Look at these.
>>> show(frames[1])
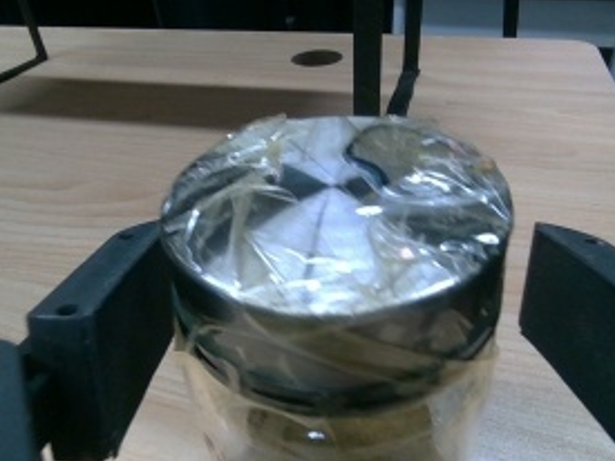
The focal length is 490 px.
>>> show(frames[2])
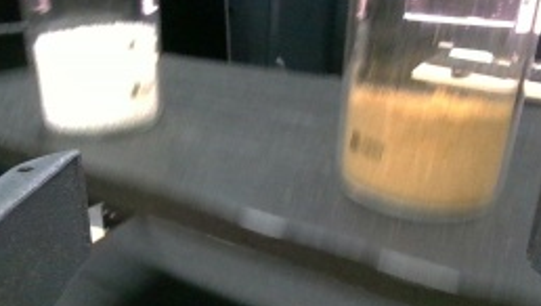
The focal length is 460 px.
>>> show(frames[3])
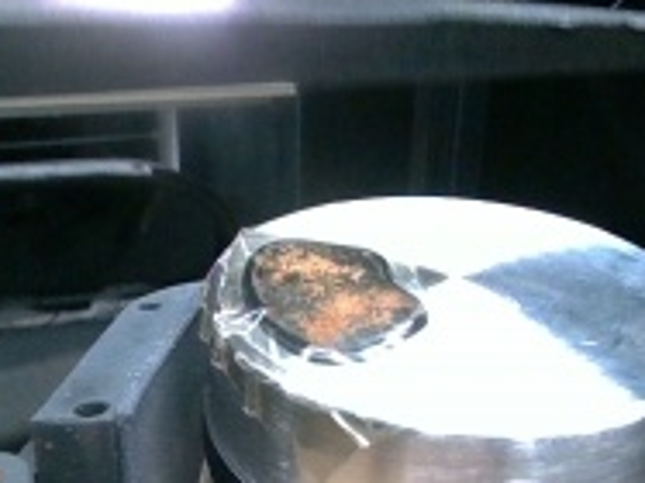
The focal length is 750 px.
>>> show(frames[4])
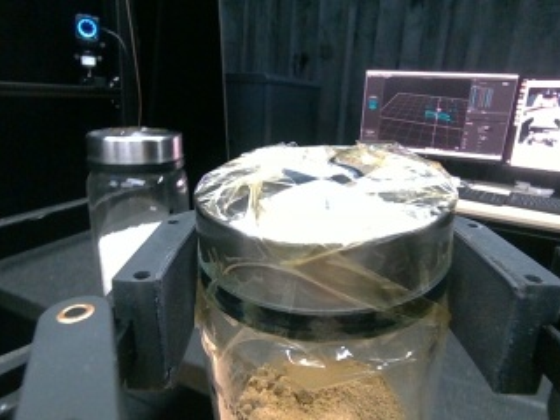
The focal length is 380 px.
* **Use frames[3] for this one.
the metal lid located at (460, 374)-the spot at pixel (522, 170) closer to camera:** the metal lid located at (460, 374)
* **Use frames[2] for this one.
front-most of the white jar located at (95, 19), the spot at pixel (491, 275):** the spot at pixel (491, 275)
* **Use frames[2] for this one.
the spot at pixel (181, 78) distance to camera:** 12.4 inches
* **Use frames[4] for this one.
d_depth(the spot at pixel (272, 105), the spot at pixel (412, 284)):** 62.2 inches
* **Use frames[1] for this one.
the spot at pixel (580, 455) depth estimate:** 4.3 inches
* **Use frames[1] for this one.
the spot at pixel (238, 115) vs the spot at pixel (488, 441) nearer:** the spot at pixel (488, 441)
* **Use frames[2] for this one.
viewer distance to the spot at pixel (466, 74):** 5.8 inches
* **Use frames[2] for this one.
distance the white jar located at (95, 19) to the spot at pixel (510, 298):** 6.9 inches
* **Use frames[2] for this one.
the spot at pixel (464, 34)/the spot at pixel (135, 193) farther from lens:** the spot at pixel (135, 193)
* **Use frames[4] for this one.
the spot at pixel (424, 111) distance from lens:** 84.5 inches
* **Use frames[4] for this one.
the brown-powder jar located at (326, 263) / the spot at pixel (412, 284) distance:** 0.7 inches
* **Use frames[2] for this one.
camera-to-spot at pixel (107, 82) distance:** 7.6 inches
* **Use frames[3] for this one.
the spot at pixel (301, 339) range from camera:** 3.0 inches
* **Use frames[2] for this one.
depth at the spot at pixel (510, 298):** 4.8 inches
